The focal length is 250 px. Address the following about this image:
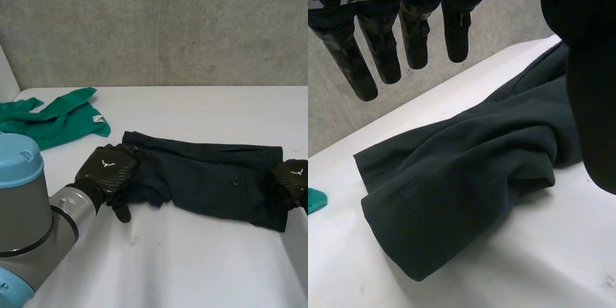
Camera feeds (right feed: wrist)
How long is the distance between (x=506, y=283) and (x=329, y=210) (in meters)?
0.274

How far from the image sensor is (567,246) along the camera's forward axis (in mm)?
176

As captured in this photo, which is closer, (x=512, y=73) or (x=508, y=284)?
(x=508, y=284)

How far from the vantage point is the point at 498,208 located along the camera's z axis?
0.622ft

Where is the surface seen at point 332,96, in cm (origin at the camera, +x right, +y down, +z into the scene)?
(-32.5, -14.4, 63.4)

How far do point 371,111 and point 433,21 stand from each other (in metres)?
0.329

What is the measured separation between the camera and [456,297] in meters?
0.173

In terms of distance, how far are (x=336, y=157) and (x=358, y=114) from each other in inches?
7.03

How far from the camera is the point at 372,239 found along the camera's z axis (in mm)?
259

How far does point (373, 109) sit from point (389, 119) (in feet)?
0.285

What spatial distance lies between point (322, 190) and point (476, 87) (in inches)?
15.36

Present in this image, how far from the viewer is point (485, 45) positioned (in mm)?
885

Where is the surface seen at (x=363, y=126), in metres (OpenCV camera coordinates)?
(-0.270, -0.077, 0.693)

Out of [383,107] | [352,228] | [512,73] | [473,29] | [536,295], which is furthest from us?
[473,29]

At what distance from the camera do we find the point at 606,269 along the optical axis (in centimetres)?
15.5

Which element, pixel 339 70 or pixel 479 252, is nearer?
pixel 479 252

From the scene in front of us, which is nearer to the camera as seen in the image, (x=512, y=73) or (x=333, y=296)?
(x=333, y=296)

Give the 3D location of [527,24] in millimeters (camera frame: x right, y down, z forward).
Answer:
(255, -507, 982)

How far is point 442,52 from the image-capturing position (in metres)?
0.789

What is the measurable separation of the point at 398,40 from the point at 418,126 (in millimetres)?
332

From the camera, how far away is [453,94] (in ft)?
2.062

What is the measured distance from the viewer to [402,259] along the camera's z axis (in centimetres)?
18.4

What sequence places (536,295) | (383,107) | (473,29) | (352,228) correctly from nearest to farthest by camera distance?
(536,295)
(352,228)
(383,107)
(473,29)
